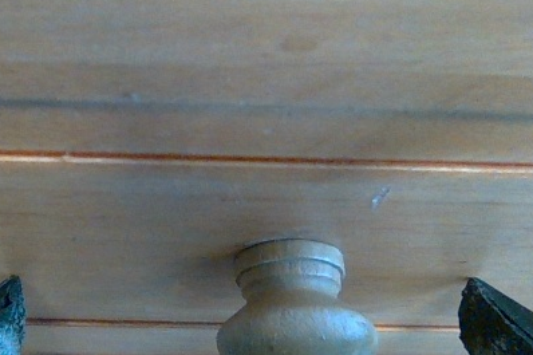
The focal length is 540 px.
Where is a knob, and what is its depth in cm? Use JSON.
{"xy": [296, 312], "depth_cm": 7.7}
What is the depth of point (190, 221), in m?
0.079
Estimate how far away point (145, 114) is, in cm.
5.9
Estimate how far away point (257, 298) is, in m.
0.082
